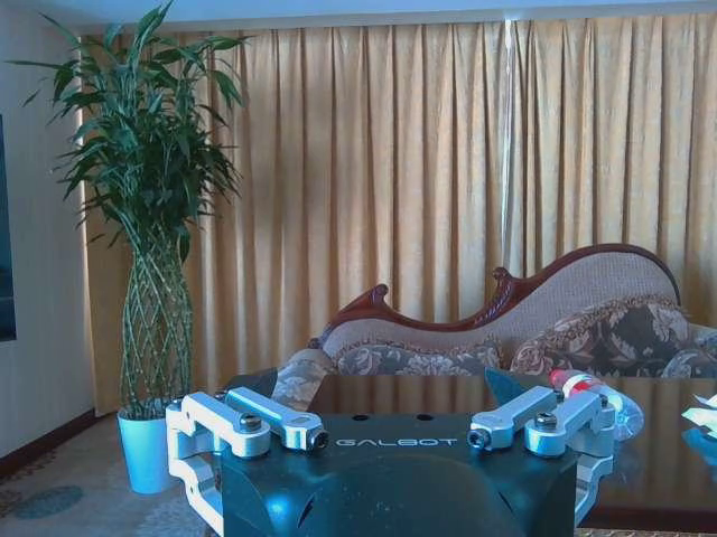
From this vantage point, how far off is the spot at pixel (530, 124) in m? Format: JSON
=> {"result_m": 2.54}
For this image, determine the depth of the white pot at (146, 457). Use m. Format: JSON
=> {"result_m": 1.92}
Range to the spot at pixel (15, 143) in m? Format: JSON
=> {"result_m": 2.18}
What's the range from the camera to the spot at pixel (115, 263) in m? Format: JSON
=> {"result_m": 2.69}
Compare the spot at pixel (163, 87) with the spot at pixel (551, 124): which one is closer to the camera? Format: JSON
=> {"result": "spot at pixel (163, 87)"}
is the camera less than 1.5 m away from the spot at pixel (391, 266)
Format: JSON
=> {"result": false}
